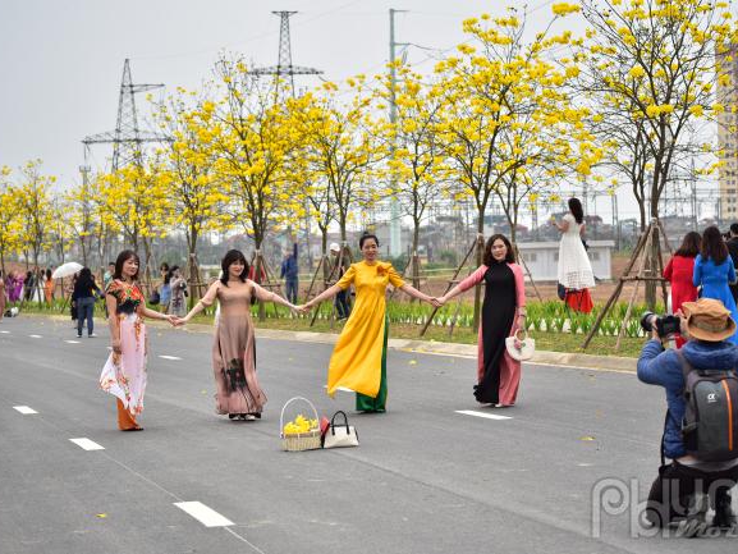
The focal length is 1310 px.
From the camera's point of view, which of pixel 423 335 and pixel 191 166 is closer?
pixel 423 335

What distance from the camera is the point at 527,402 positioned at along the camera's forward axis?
14.9 metres

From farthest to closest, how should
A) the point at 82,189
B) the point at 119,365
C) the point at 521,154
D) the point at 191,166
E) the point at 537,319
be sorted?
1. the point at 82,189
2. the point at 191,166
3. the point at 521,154
4. the point at 537,319
5. the point at 119,365

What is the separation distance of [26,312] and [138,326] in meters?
44.4

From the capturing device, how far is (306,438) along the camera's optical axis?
37.6 feet

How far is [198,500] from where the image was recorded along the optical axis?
919 cm

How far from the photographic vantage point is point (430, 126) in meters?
29.9

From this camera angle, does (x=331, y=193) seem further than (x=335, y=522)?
Yes

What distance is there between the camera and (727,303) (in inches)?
589

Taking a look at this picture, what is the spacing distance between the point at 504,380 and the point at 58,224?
187ft

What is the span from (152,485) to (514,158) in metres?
21.5

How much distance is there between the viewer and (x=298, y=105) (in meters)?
35.3

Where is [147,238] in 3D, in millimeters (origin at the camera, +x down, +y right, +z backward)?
(-1673, -9648, -57094)

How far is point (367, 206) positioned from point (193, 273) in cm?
665

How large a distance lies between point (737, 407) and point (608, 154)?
24.2 metres

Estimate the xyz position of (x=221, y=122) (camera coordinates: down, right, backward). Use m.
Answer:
(-4.44, -4.22, -37.53)

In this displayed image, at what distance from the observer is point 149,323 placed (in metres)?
42.5

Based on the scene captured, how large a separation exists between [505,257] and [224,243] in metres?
62.7

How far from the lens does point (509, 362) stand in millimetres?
14412

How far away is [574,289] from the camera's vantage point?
25522 millimetres

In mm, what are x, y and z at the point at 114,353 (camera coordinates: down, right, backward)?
(786, -2607, -13415)

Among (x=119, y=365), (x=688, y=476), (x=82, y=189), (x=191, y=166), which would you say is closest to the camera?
(x=688, y=476)
